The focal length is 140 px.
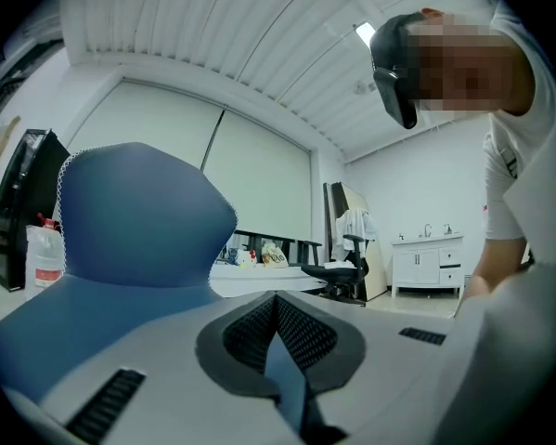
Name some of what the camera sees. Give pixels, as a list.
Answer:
- blue backrest (139, 215)

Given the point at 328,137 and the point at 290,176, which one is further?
the point at 328,137

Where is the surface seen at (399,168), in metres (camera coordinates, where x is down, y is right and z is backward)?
(-1.071, 2.408, -2.170)

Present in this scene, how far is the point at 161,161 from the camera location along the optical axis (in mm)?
331

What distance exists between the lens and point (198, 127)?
1.529 meters

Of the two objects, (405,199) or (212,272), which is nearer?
(212,272)

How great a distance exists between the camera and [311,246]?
2.367 metres

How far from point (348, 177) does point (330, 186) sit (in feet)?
3.636

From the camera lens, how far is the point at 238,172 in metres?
1.753

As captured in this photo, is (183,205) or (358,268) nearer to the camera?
(183,205)

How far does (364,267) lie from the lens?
1.336 metres

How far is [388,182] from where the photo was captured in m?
2.352

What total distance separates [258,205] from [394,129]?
3.117m

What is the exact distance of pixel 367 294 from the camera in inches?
66.34

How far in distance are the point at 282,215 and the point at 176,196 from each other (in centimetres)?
174.9

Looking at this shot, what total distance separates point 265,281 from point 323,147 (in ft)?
9.111

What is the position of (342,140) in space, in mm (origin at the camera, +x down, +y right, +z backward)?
(-1809, 1417, -2694)

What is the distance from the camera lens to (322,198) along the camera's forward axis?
2.328 meters
